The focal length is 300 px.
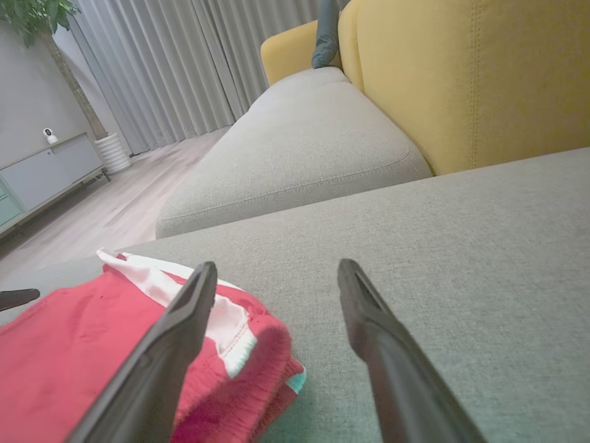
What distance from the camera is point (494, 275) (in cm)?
19.3

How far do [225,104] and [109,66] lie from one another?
4.665ft

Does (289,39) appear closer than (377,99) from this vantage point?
No

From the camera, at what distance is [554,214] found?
233 millimetres

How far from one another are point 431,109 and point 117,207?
2.113 metres

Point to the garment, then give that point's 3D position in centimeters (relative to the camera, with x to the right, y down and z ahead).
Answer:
(82, 351), at (-15.7, 9.5, 20.4)

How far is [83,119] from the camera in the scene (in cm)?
312.3

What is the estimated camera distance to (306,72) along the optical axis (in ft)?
7.571

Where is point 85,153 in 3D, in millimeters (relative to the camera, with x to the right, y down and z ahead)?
(-1938, -634, 2702)

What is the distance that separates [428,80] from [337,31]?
1.875 meters

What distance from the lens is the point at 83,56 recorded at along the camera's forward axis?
3.398m

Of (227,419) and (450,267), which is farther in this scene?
(450,267)

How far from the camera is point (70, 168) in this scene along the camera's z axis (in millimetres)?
2499

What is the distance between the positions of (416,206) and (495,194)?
6.6 cm

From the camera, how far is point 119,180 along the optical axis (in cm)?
283.9

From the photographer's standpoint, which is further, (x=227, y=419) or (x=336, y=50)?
(x=336, y=50)

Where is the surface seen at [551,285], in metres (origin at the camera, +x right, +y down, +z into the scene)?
(0.147, 0.037, 0.177)

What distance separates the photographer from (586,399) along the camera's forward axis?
0.408 feet
